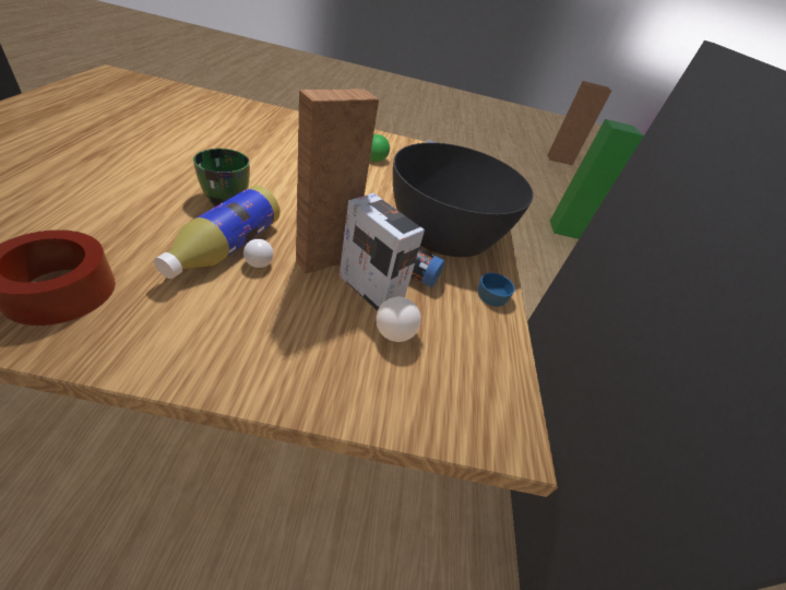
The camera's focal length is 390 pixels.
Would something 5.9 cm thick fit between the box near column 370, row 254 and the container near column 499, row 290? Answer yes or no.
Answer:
yes
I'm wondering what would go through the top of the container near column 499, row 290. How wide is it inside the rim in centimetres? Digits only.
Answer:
4.9
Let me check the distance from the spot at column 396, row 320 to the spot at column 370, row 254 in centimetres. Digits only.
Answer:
9.4
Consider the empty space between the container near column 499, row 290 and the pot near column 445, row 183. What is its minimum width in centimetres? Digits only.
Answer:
5.2
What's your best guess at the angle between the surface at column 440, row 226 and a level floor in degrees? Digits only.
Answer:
75
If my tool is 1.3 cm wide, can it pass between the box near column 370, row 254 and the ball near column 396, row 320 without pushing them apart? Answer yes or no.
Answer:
no
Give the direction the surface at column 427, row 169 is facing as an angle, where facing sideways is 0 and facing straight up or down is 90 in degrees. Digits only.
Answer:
17
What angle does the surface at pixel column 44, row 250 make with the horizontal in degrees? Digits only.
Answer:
90
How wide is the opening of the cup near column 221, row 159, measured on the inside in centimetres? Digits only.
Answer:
7.6
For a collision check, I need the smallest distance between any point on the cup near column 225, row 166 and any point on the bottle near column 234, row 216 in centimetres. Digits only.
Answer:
1.4
